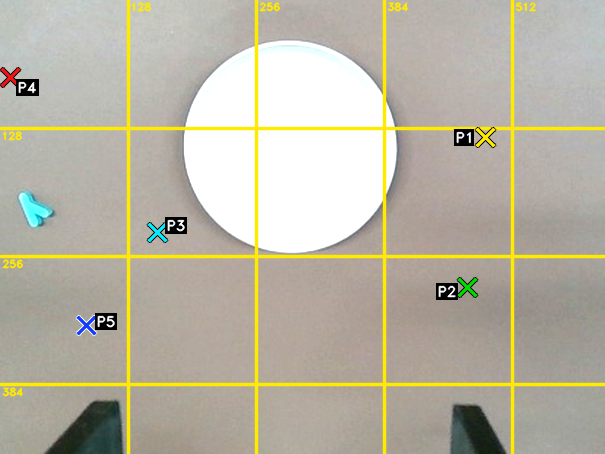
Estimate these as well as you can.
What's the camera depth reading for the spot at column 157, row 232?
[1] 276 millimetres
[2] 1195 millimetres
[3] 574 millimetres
3
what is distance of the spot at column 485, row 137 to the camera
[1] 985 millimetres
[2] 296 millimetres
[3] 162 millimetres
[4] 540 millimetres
4
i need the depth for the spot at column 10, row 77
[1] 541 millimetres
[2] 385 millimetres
1
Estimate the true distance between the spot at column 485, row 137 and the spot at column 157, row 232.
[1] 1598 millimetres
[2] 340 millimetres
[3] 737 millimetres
2
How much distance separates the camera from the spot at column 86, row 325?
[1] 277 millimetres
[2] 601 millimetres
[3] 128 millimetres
2
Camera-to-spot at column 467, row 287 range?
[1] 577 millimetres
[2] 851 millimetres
1
